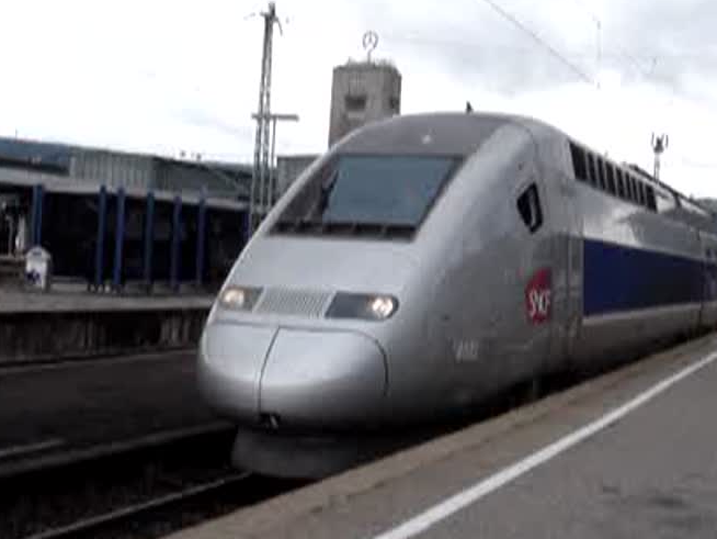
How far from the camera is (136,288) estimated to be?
3279cm

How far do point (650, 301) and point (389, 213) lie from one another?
367 inches

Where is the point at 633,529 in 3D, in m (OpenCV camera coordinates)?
(1.45, 1.37, 7.15)

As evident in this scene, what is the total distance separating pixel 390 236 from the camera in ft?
35.0

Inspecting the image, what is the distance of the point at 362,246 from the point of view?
10.5 m

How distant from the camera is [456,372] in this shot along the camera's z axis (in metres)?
10.6

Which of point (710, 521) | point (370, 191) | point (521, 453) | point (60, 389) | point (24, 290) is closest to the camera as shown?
point (710, 521)

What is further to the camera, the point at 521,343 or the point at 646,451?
the point at 521,343

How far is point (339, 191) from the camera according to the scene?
457 inches

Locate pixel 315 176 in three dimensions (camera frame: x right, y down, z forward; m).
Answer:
(-0.39, -0.84, 11.93)

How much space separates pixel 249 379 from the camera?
9.42 m

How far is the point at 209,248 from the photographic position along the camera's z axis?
35.9m

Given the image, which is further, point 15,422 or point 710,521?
point 15,422

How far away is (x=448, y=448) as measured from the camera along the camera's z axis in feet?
31.4

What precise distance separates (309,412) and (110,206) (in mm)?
23123

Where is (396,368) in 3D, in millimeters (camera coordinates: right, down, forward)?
(274, 716, 9744)

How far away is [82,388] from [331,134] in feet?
49.6

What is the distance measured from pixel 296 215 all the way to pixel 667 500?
448 centimetres

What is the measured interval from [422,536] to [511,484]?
5.47 feet

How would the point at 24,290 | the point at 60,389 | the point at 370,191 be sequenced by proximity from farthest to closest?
the point at 24,290, the point at 60,389, the point at 370,191

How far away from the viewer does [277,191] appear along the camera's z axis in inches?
1754

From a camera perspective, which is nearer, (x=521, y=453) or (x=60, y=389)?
(x=521, y=453)

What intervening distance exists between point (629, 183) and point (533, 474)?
33.3ft
